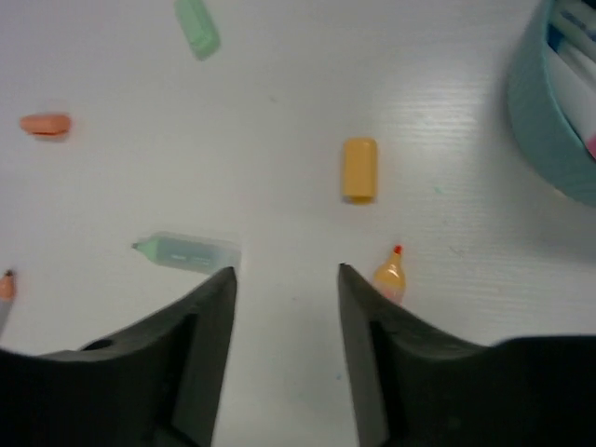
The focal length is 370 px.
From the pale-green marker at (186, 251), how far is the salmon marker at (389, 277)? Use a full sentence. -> Going straight from the pale-green marker at (186, 251) to the salmon marker at (389, 277) covers 16.3 cm.
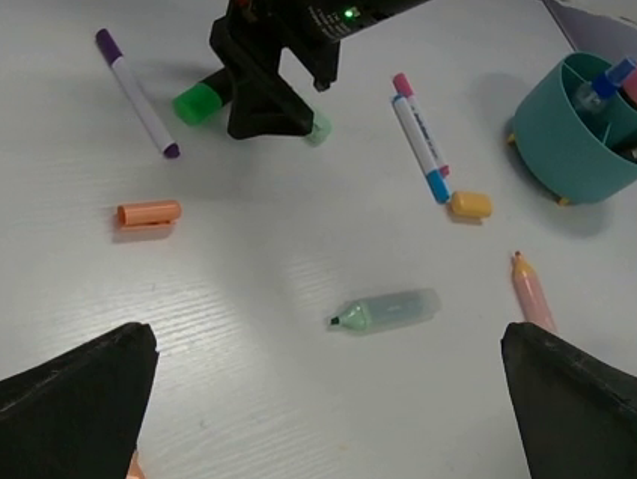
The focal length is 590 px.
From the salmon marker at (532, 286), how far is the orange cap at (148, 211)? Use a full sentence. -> Going straight from the salmon marker at (532, 286) to the orange cap at (148, 211) covers 34.7 cm.
